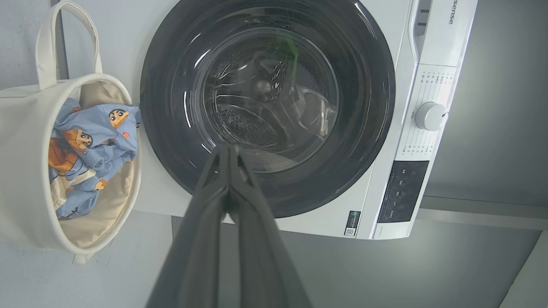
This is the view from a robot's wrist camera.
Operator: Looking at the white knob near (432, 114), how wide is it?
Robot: About 6.2cm.
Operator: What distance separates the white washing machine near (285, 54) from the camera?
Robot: About 52.8cm.
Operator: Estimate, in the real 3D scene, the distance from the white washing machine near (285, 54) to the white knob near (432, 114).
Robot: About 35.3cm.
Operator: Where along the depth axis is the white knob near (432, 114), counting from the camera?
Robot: About 52.8cm.
